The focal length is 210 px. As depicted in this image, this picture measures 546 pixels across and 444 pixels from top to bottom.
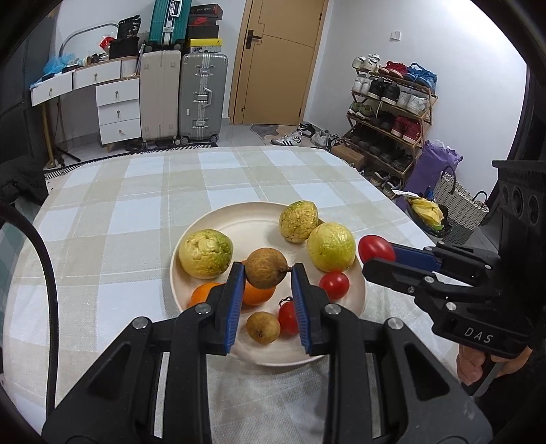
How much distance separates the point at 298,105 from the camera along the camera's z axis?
2.21m

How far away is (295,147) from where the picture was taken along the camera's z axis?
53.4cm

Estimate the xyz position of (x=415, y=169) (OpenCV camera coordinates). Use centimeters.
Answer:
(98.5, -29.3, 112.7)

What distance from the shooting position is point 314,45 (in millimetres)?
1725

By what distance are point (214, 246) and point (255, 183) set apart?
0.20 metres

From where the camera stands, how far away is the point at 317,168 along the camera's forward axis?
17.80 inches

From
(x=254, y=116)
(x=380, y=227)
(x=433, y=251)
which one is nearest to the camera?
(x=433, y=251)

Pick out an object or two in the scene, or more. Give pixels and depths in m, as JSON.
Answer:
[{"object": "shoe rack", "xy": [392, 113], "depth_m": 1.249}, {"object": "red tomato", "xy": [375, 248], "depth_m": 0.135}, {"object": "brown round fruit", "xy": [266, 268], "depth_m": 0.110}, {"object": "table", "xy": [143, 205], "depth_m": 0.263}, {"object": "small brown fruit", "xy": [262, 327], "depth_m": 0.144}, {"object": "cream plate", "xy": [239, 222], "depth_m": 0.258}]

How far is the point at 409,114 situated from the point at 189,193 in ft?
4.85

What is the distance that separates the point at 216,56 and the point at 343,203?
1.44m

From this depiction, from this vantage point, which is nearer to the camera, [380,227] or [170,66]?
[380,227]

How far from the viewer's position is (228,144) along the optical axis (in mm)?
1620

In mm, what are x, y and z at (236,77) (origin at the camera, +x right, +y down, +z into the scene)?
(-303, -1331, 1727)

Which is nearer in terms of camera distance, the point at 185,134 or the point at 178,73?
the point at 178,73

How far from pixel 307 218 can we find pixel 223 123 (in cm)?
205.4

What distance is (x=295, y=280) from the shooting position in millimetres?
105

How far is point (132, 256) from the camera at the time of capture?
7.72 inches

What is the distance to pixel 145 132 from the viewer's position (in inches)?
50.90
